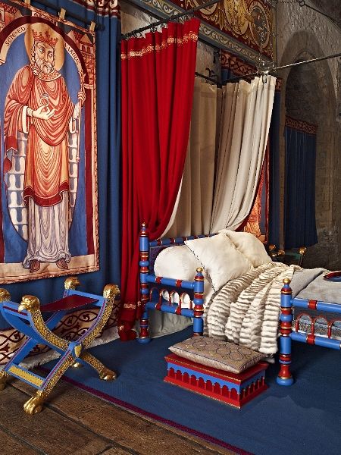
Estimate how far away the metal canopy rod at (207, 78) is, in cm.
470.7
